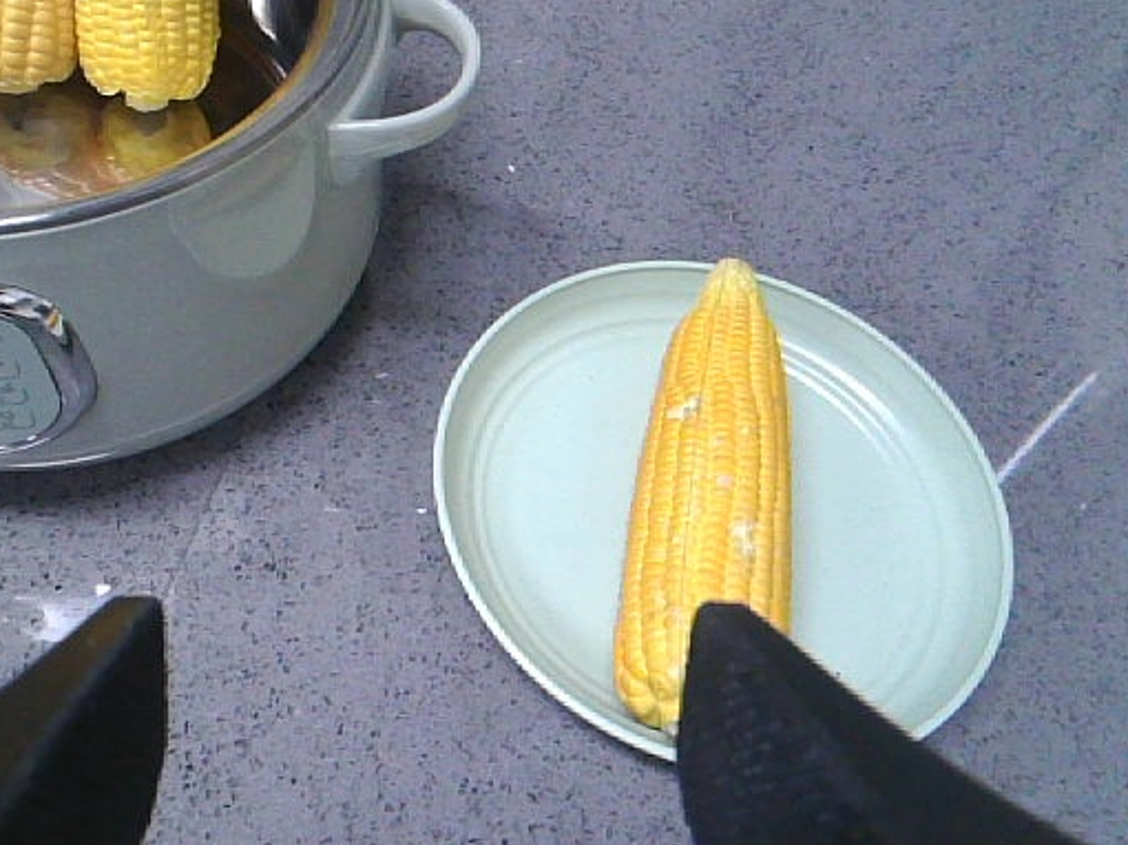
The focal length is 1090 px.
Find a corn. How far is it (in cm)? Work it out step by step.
Position in the image: (711, 512)
Edges: (636, 486), (789, 506)
Apparent size = √((789 - 636)² + (506 - 486)²) = 154 px
Actual size ≈ 4.9 cm
Distance from the camera = focal length × actual size / apparent size = 1090 × 4.9 / 154 = 34.7 cm
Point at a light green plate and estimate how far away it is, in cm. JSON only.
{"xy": [903, 549], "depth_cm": 38.4}
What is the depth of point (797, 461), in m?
0.406
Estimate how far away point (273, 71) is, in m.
0.419
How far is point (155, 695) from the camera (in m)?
0.113
